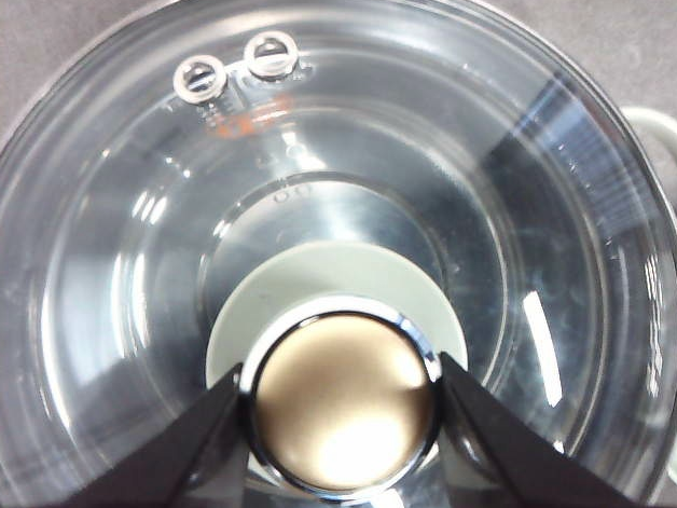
<question>What's the z-distance of point (83, 101) from the camera? In mm, please. Number only.</question>
<answer>155</answer>
<question>Could you figure out which of point (71, 388) and point (592, 43) is farther away?</question>
<answer>point (592, 43)</answer>
<question>How far is point (40, 218) from me, looking through this camera? In mm, please. Number only.</question>
<answer>168</answer>
<question>Could you check if point (165, 475) is closer to the camera than 160 millimeters? Answer yes or no.</question>
<answer>Yes</answer>
<question>Tell me the distance from the camera to point (18, 179). In mm, please. Number only.</question>
<answer>159</answer>
